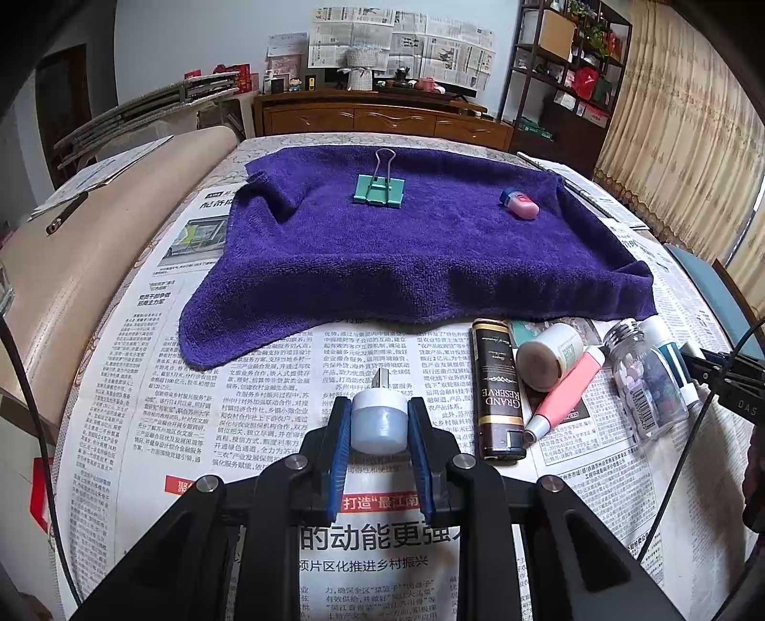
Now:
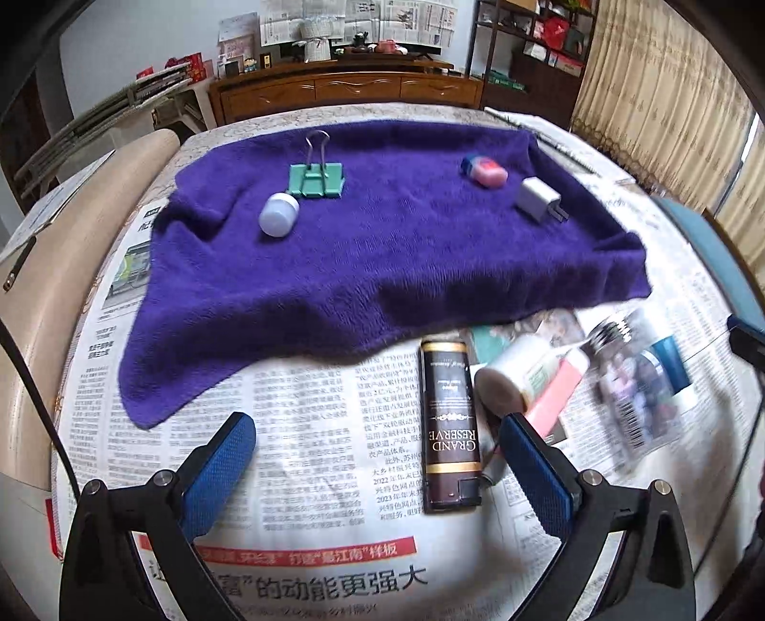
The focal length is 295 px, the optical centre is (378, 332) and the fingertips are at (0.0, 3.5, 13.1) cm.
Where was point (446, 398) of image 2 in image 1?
[496, 365]
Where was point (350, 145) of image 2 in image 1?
[408, 167]
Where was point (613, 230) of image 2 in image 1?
[627, 260]
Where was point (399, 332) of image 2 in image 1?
[456, 311]
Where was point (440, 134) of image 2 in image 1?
[483, 169]
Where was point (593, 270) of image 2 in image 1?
[609, 284]
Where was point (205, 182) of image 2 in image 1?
[280, 173]
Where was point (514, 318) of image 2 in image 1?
[544, 317]
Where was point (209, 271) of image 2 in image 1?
[284, 245]
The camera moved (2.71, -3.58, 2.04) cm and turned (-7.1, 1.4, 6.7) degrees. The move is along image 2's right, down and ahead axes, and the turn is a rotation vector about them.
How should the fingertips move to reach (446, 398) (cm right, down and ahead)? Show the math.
In image 1: (496, 365)
Lens distortion: small
With the camera's turn undone = (496, 365) rotated by (7.1, -1.4, -6.7) degrees = (488, 315)
Parallax in y = 315 − 398 = -83 px
Pixels from centre = 315 − 332 = -17 px
Depth = (focal length × move down − pixels from centre × move ahead) / parallax = (295 × (-3.58) − (-17) × 2.04) / (-83) = (-1056.1 − (-34.68)) / (-83) = -1021.42 / (-83) = 12.3 cm
Right of the camera ≈ 3.0 cm
Down from the camera ≈ 2.9 cm
Offset = (right, down, depth) − fingertips = (3.0, 2.9, 12.3) − (0.0, 3.5, 13.1) = (3.0, -0.6, -0.8) cm
Between the fingers? maybe
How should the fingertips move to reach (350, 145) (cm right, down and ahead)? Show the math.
In image 1: (408, 167)
Lens distortion: too large to triangulate
Estimated depth ≈ 23.8 cm
Right of the camera ≈ -2.6 cm
Down from the camera ≈ -17.8 cm
Offset = (right, down, depth) − fingertips = (-2.6, -17.8, 23.8) − (0.0, 3.5, 13.1) = (-2.6, -21.3, 10.7) cm
Between the fingers? no
